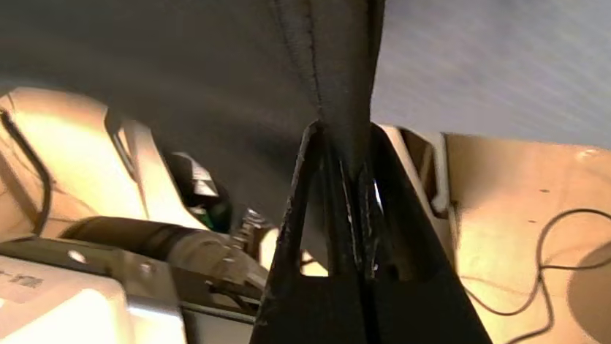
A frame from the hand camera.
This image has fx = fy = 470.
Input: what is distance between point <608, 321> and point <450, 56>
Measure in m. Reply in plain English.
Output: The distance from point <608, 321> to point <450, 56> is 1.011 meters.
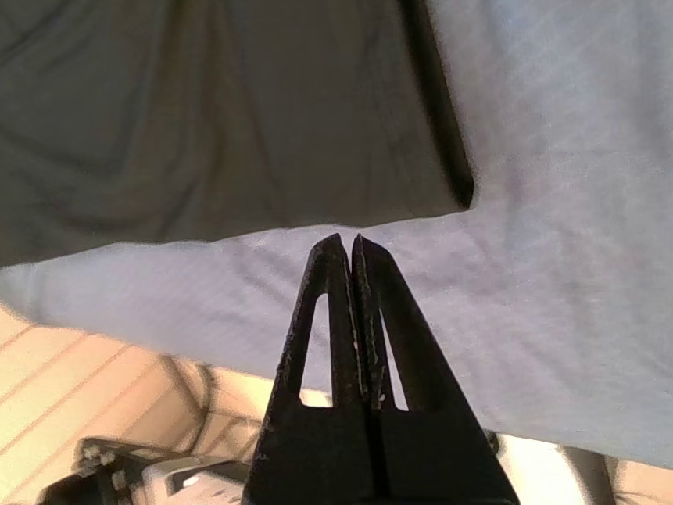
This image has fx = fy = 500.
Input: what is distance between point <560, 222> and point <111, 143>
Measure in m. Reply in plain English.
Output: The distance from point <560, 222> to point <111, 143> is 0.276 meters.
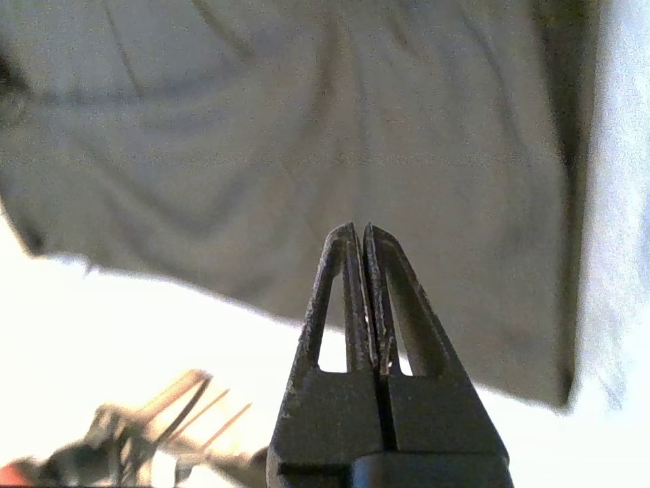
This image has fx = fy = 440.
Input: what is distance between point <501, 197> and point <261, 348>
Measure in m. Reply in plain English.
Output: The distance from point <501, 197> to point <261, 348> is 0.235 meters.
